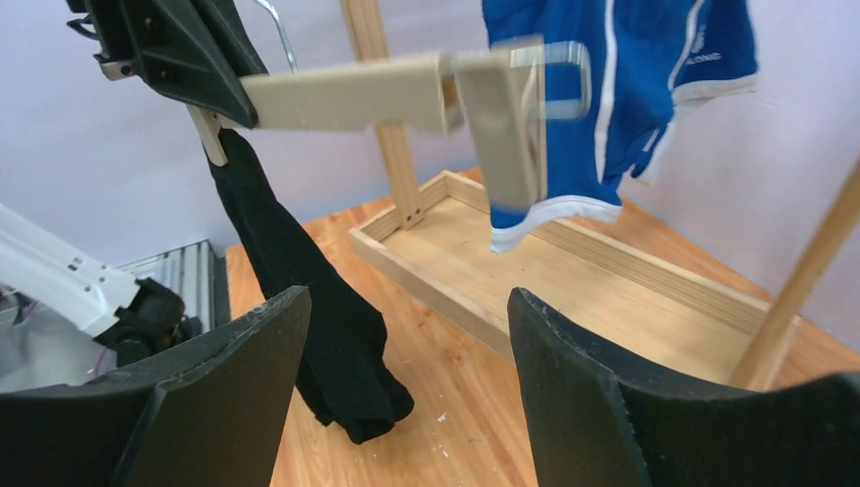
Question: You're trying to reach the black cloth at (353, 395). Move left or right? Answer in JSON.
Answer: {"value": "left"}

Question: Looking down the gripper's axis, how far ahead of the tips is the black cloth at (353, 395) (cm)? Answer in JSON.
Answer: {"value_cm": 6.9}

